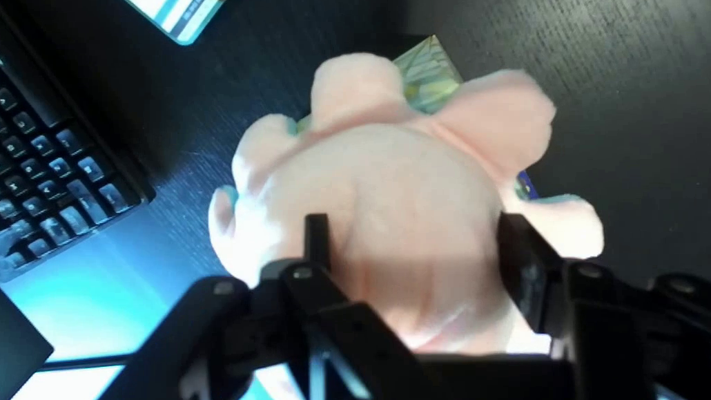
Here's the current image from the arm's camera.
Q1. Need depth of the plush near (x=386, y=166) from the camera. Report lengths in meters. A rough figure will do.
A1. 0.17 meters

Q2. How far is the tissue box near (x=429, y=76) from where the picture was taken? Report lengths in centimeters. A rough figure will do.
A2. 32 centimeters

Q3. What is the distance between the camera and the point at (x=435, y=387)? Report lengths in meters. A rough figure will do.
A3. 0.08 meters

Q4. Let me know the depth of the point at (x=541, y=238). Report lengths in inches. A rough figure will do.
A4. 6 inches

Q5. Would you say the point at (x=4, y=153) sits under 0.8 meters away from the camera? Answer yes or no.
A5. yes

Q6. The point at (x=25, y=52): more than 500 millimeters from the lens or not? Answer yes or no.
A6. no

